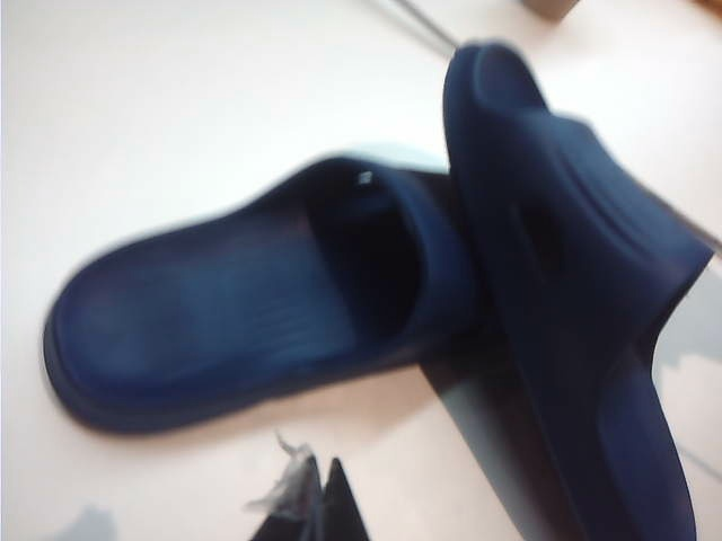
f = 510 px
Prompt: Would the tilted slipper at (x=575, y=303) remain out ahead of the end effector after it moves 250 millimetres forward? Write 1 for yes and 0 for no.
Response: 0

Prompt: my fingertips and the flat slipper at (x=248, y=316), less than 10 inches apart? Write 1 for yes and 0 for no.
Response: 1

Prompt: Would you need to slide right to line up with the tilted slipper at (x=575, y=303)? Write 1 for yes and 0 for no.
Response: 1

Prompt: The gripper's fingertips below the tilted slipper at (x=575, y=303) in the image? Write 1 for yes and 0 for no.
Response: 1

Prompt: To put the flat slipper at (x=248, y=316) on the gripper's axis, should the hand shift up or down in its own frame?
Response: down

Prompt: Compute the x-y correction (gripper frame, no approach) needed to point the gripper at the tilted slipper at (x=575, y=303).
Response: 95 millimetres right, 38 millimetres down

